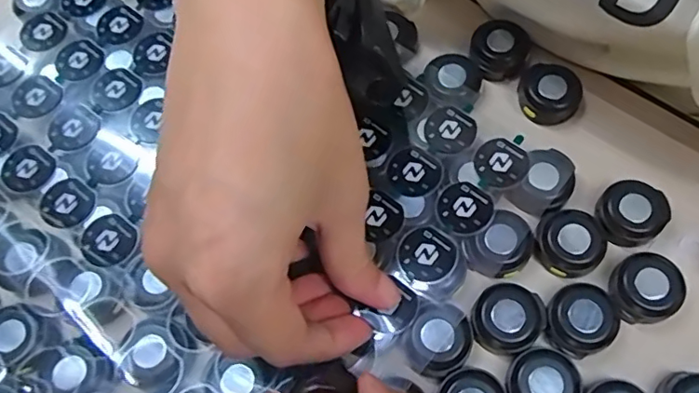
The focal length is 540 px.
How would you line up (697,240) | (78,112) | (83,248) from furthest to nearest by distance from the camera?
(78,112)
(83,248)
(697,240)

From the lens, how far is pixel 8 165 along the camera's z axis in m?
0.28

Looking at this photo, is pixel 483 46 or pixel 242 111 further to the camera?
pixel 483 46

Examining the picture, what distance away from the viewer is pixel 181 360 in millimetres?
230

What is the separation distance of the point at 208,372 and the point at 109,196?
0.315 feet

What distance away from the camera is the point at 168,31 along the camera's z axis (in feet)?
0.98

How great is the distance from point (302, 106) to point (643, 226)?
0.526 feet

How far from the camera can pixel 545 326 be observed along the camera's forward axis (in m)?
0.21

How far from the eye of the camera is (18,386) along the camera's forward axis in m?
0.23

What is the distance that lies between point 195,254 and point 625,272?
17.1 cm

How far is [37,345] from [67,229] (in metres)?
0.05

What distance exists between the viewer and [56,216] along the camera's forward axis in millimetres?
264

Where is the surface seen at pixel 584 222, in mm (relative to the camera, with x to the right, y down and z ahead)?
(104, 11, 226)

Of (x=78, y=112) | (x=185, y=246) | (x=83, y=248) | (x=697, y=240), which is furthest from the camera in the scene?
(x=78, y=112)

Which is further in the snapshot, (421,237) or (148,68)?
(148,68)

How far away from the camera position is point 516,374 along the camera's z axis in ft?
0.68

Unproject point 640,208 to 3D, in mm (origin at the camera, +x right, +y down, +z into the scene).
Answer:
(130, 5, 226)

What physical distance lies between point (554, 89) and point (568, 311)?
4.24 inches

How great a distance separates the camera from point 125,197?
263 millimetres

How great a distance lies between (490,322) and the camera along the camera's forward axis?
217 mm

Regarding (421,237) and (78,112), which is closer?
(421,237)

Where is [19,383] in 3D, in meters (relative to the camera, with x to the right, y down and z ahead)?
(-0.133, 0.077, 0.235)

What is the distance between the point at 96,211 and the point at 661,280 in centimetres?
25.2
